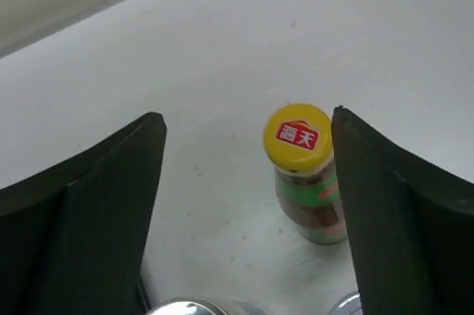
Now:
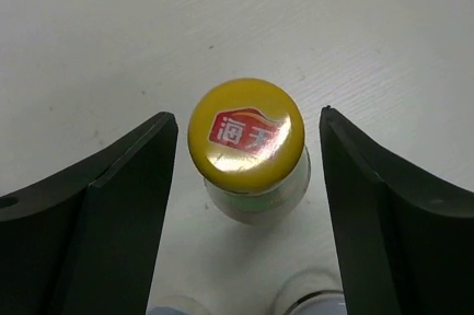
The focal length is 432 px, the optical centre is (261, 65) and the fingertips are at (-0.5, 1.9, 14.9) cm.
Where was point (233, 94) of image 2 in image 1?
[291, 112]
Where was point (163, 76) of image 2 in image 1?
[249, 124]
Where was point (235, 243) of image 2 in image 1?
[303, 262]
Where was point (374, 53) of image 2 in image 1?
[426, 109]
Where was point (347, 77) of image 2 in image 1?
[401, 129]
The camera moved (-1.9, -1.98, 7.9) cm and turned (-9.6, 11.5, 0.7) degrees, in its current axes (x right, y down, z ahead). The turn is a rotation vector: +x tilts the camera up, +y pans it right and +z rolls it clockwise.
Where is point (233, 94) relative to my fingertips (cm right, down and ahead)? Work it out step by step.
In image 1: (291, 112)
Lens distortion: small
With the camera's turn undone = (291, 112) rotated by (9.6, -11.5, -0.7) degrees = (204, 39)
Disparity in y = 39 - 94 = -55 px
Pixels from centre = 39 - 65 = -26 px
Depth = (focal length × move down - pixels from centre × move ahead) / disparity = (432 × (-1.98) - (-26) × 7.9) / (-55) = (-855.36 - (-205.4)) / (-55) = -649.96 / (-55) = 11.8 cm
Right of the camera = (x - centre x) × depth / focal length = (233 - 261) × 11.8 / 432 = -0.8 cm
Down from the camera = (y - centre y) × depth / focal length = (94 - 65) × 11.8 / 432 = 0.8 cm
Offset = (right, down, depth) - fingertips = (-0.8, 0.8, 11.8) - (-0.5, 1.9, 14.9) = (-0.3, -1.1, -3.1) cm
Between the fingers? no
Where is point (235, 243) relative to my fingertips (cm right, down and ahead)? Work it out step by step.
In image 1: (303, 262)
Lens distortion: small
With the camera's turn undone = (303, 262) rotated by (9.6, -11.5, -0.7) degrees = (218, 180)
Disparity in y = 180 - 243 = -63 px
Pixels from centre = 180 - 65 = 115 px
Depth = (focal length × move down - pixels from centre × move ahead) / disparity = (432 × (-1.98) - 115 × 7.9) / (-63) = (-855.36 - 908.5) / (-63) = -1763.86 / (-63) = 28.0 cm
Right of the camera = (x - centre x) × depth / focal length = (235 - 261) × 28.0 / 432 = -1.7 cm
Down from the camera = (y - centre y) × depth / focal length = (243 - 65) × 28.0 / 432 = 11.5 cm
Offset = (right, down, depth) - fingertips = (-1.7, 11.5, 28.0) - (-0.5, 1.9, 14.9) = (-1.2, 9.6, 13.1) cm
Between the fingers? no
